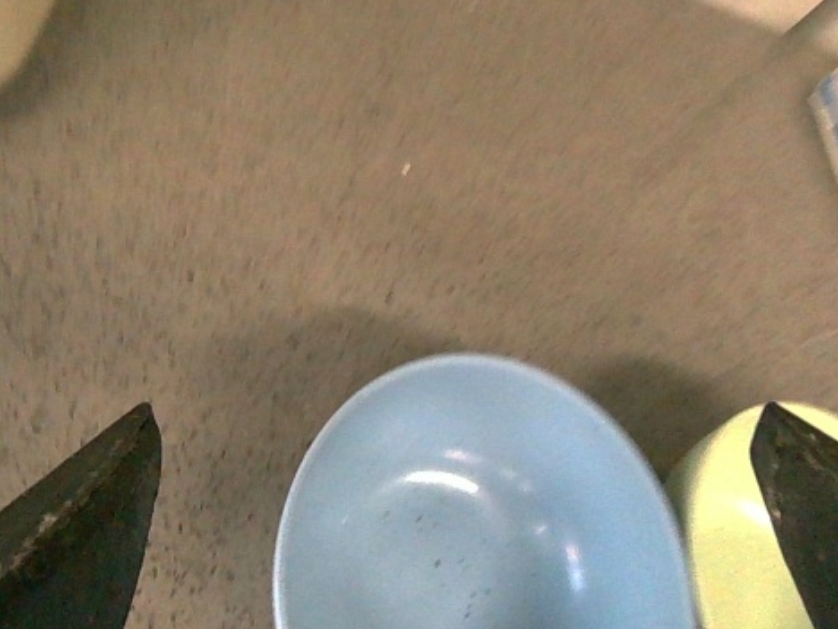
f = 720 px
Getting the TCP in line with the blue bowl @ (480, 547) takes 2.4 centimetres to the right and 12.7 centimetres down.
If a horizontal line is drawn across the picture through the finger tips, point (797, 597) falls below it.
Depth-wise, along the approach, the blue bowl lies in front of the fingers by 8.4 centimetres.
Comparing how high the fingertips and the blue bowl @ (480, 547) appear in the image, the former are higher.
